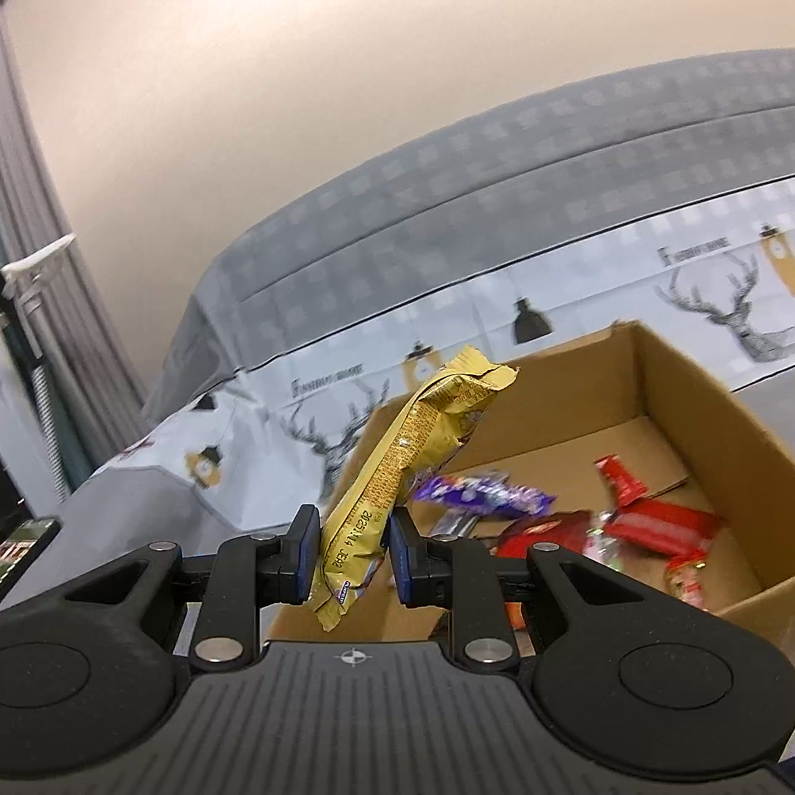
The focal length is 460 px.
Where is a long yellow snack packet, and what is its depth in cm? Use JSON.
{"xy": [406, 452], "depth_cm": 11.8}
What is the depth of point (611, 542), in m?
0.28
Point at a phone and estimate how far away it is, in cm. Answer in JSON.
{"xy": [7, 565], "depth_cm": 37.4}
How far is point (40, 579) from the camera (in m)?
0.38
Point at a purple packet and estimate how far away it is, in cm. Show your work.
Pixel: (480, 491)
Opposite edges: (480, 515), (488, 478)
Size in pixels = √((488 - 480)² + (515 - 478)²) = 38 px
True size ≈ 3.3 cm
Distance from the camera = focal length · true size / size in pixels = 460 · 3.3 / 38 = 39.9 cm
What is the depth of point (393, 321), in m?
0.71
